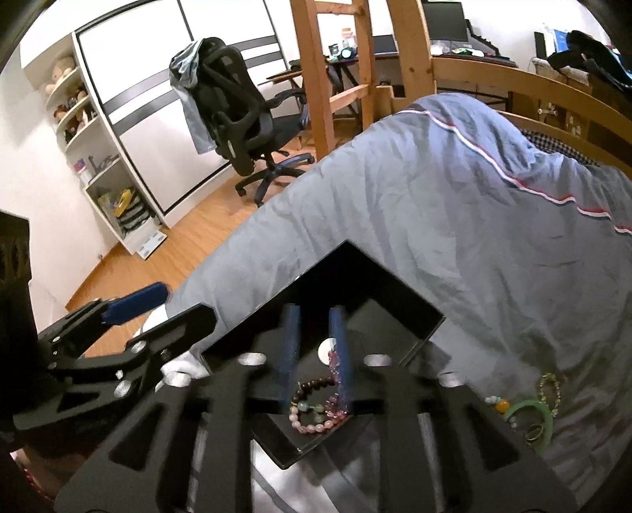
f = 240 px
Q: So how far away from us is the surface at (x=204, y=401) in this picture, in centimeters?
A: 6.6 cm
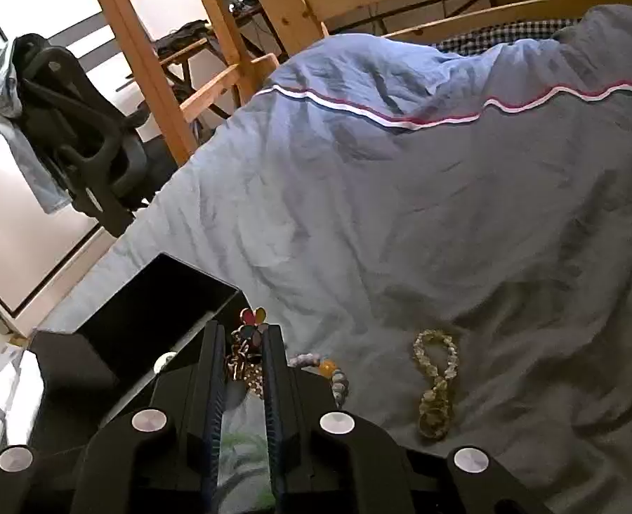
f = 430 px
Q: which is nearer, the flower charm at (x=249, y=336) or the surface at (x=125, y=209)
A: The flower charm at (x=249, y=336)
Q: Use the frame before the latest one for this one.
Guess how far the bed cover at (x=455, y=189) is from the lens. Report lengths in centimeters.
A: 29.5 cm
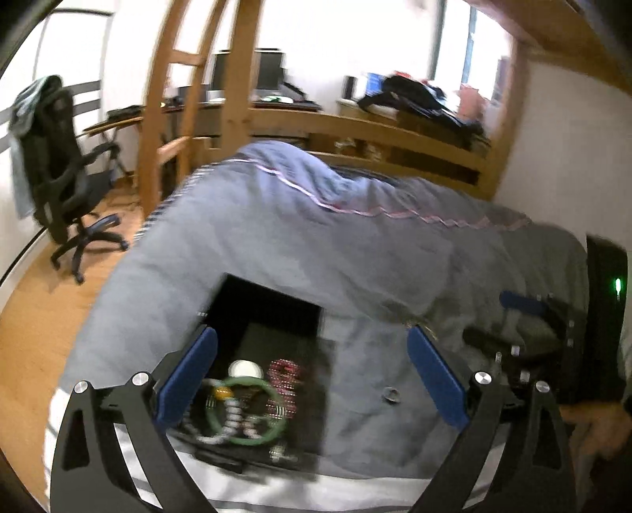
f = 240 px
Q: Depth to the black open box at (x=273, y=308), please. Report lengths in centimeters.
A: 27.5 cm
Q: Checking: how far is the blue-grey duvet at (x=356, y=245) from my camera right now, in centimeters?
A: 44.4 cm
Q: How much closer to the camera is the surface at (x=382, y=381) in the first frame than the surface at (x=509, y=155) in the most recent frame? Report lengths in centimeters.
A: 71.5 cm
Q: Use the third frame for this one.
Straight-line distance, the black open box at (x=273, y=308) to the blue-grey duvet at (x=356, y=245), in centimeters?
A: 22.6 cm
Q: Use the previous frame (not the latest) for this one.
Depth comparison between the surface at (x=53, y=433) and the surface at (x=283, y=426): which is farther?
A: The surface at (x=53, y=433)
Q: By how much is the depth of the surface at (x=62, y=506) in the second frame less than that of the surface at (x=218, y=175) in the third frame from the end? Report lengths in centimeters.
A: 185.6 cm
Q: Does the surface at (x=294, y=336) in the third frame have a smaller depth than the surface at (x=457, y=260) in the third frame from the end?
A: No
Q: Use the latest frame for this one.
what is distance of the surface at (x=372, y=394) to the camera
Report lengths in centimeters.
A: 24.4 cm
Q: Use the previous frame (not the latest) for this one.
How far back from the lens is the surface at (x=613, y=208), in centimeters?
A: 28.7 cm
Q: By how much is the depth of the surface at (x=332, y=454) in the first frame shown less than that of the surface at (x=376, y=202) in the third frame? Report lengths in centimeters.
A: 41.0 cm
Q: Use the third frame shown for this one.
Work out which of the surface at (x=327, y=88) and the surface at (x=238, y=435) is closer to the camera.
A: The surface at (x=238, y=435)
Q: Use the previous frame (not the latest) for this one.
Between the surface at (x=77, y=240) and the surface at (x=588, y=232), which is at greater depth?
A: The surface at (x=77, y=240)
